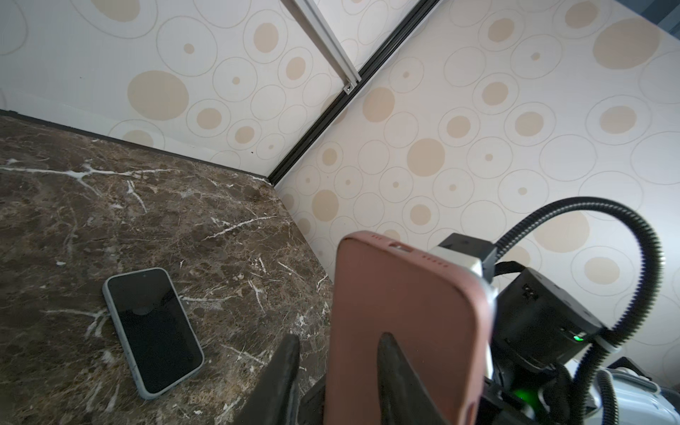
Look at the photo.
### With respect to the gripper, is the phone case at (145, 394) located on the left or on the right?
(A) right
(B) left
B

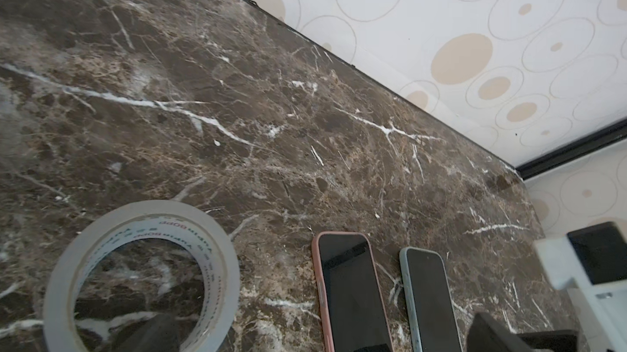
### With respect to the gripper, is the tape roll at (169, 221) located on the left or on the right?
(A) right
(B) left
B

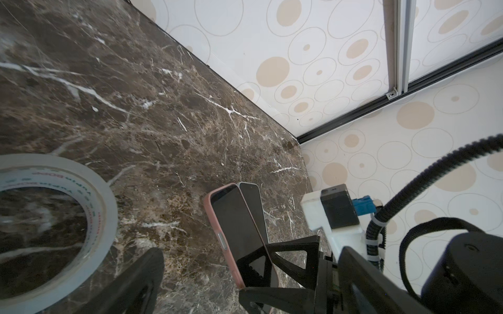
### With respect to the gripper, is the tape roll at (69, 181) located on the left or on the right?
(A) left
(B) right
A

